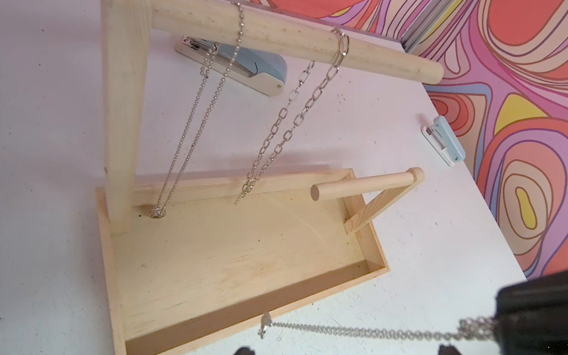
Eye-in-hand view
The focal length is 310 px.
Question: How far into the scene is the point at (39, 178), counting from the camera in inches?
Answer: That's 13.1 in.

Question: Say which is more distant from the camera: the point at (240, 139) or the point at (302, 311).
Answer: The point at (240, 139) is further.

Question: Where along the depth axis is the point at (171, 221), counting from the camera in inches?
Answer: 14.1 in, roughly.

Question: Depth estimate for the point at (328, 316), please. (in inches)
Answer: Close to 14.7 in.

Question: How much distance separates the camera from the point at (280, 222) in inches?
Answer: About 16.0 in from the camera.

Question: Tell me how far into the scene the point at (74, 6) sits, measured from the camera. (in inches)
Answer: 17.2 in.

